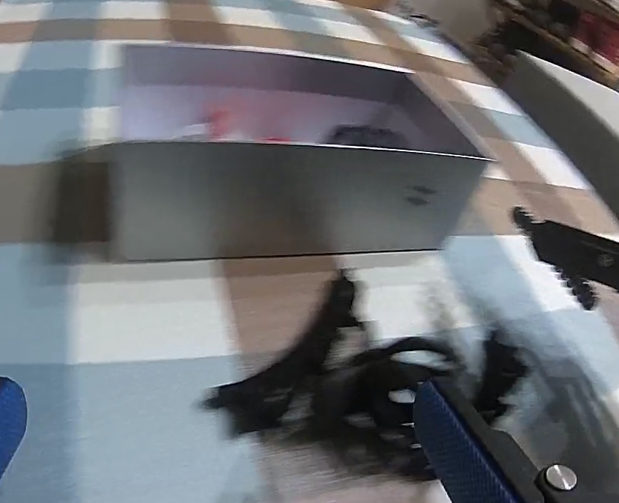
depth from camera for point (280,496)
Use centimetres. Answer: roughly 14.3 centimetres
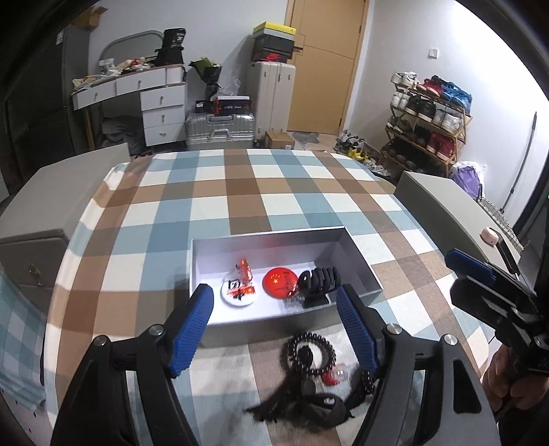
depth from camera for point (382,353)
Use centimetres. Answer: roughly 6.2 centimetres
